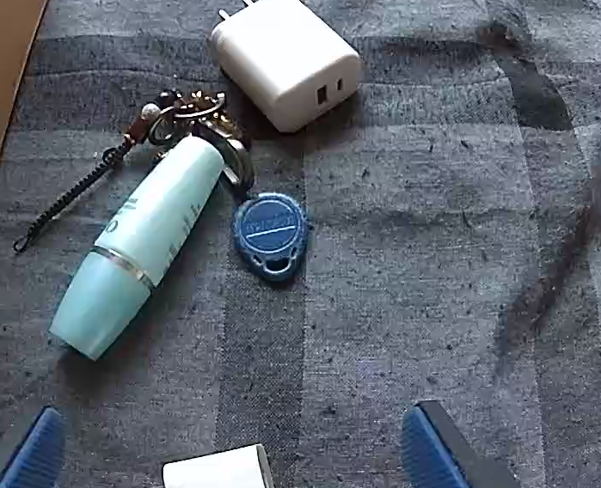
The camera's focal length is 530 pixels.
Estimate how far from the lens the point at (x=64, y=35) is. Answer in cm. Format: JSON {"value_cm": 22.2}
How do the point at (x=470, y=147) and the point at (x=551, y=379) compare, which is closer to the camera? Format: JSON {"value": "point at (x=551, y=379)"}
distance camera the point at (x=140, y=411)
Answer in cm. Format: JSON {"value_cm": 16.5}
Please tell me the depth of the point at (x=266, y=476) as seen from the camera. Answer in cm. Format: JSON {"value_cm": 15.0}
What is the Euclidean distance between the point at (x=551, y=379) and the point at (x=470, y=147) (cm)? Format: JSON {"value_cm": 9.4}
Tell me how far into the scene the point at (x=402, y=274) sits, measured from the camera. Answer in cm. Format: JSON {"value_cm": 18.8}
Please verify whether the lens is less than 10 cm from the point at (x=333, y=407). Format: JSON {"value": false}
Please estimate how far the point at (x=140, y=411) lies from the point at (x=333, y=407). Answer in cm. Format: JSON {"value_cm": 6.4}
